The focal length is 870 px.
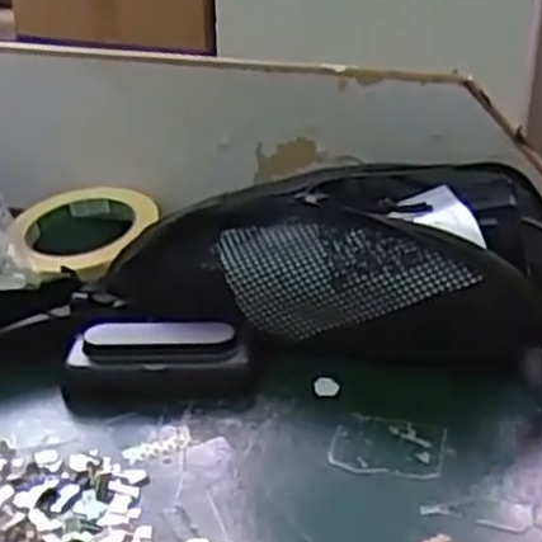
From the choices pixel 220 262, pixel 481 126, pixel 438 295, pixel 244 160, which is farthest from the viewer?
pixel 244 160

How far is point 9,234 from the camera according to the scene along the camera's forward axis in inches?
23.81

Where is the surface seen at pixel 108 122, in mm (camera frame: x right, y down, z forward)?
(-120, -111, 656)

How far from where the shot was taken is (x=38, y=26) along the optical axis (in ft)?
5.396

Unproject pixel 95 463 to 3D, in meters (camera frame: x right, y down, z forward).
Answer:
(-0.083, 0.092, 0.429)

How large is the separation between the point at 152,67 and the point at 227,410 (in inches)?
11.04

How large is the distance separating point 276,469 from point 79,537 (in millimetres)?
96

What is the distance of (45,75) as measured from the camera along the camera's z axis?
2.150 ft

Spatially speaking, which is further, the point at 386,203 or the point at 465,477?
the point at 386,203

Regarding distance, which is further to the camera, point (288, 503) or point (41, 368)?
point (41, 368)

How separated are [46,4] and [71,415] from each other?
129.0 cm

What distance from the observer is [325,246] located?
1.633 feet

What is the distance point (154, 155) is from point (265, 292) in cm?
20.0

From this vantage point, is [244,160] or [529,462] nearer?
[529,462]

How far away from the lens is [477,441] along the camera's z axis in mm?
443

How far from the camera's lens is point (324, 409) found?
1.556 ft

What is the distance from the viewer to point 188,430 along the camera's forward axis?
17.98 inches

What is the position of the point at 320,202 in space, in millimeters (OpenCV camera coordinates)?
(29, -40, 509)

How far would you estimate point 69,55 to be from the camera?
2.131 feet

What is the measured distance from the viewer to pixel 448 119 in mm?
581

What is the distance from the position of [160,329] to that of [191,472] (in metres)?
0.093

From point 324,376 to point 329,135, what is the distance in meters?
0.193

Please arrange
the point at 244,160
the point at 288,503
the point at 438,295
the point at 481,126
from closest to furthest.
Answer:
the point at 288,503 → the point at 438,295 → the point at 481,126 → the point at 244,160
